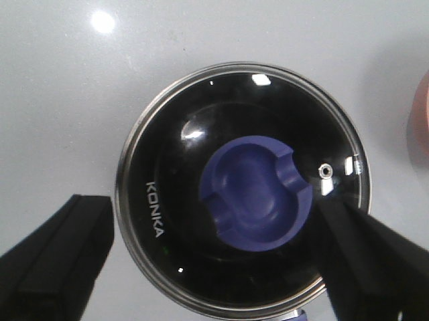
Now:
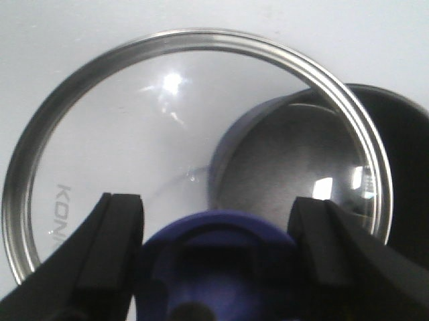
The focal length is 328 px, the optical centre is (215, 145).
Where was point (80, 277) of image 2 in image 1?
on the gripper
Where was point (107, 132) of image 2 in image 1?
[54, 168]
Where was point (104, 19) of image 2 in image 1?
[31, 75]
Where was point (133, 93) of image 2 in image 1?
[69, 128]
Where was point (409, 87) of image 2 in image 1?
[310, 56]
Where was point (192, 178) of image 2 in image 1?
hidden
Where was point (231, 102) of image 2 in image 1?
hidden
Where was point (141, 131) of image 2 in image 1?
[84, 159]
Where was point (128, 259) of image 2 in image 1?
on the gripper
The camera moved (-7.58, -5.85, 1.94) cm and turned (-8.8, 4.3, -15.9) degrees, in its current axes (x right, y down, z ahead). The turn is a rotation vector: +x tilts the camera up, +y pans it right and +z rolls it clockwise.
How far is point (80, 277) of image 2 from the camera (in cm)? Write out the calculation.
Same point in image 1: it moves with the camera, so can't triangulate
Depth by eye ≈ 7.5 cm
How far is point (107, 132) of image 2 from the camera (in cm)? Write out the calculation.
Same point in image 1: (54, 168)
Lens distortion: small
Without the rotation = (54, 168) rotated by (8.8, -4.3, 15.9) degrees = (27, 67)
Shift in x = 27 - 107 = -80 px
Pixels from centre = 27 - 215 = -188 px
Depth = (focal length * move right - pixels from centre * move ahead) / shift = (328 * (-7.58) - (-188) * 1.94) / (-80) = (-2486.24 - (-364.72)) / (-80) = -2121.52 / (-80) = 26.5 cm
